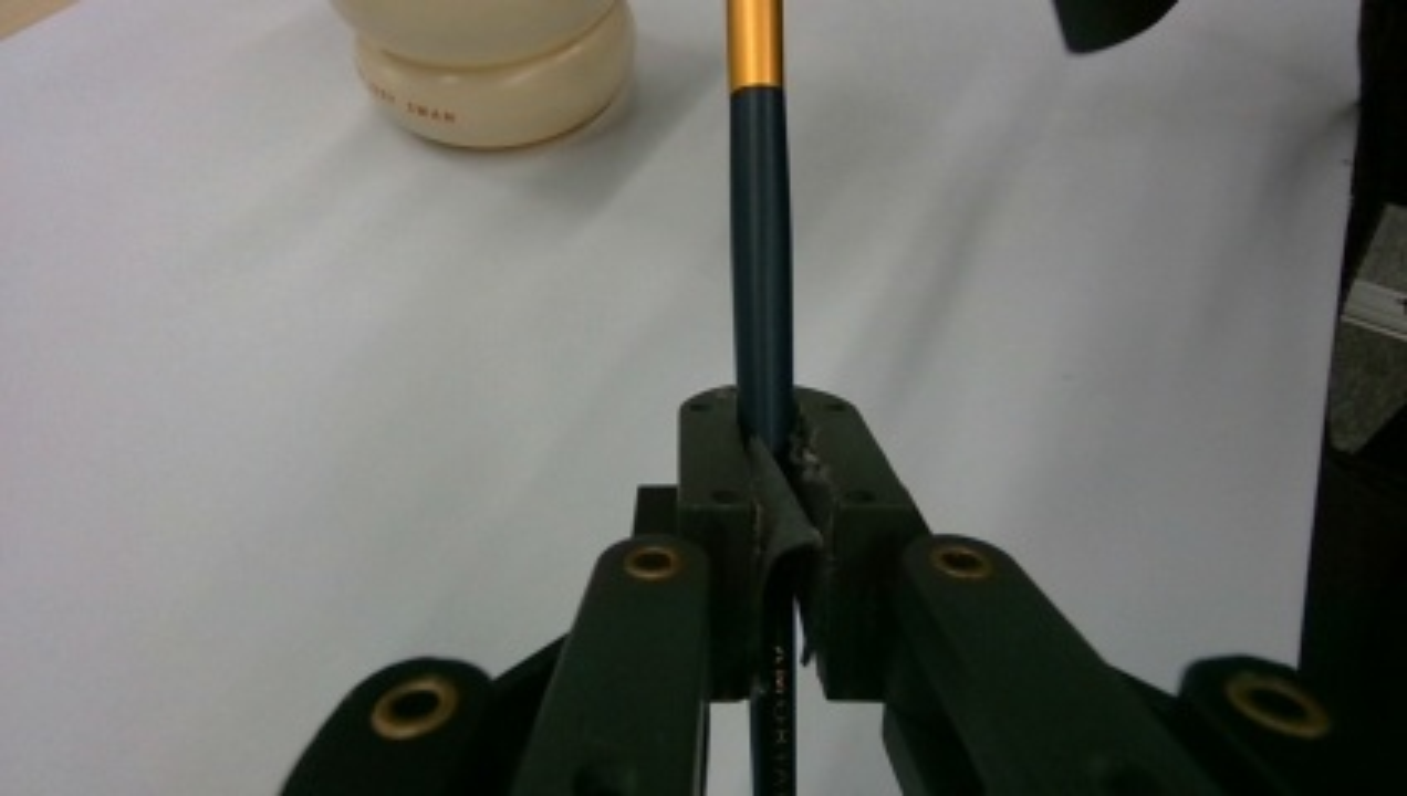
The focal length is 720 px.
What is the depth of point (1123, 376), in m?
0.21
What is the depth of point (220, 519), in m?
0.18
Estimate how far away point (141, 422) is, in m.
0.20
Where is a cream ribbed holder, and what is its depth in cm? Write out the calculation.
Position in the image: (489, 74)
Opposite edges: (360, 74), (628, 74)
Apparent size = 628 - 360 = 268 px
Real size ≈ 9.2 cm
Distance = focal length * real size / apparent size = 720 * 9.2 / 268 = 24.7 cm
